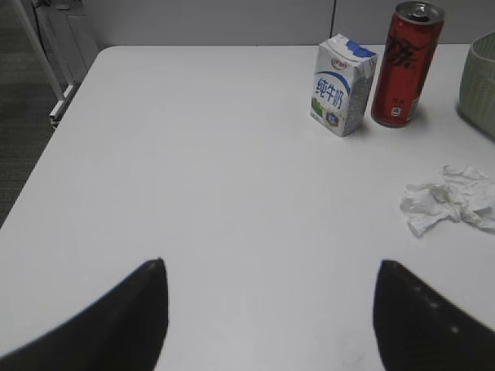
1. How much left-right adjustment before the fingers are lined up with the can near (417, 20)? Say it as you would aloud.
Right by sixteen centimetres
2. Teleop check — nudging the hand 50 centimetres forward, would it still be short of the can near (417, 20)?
No
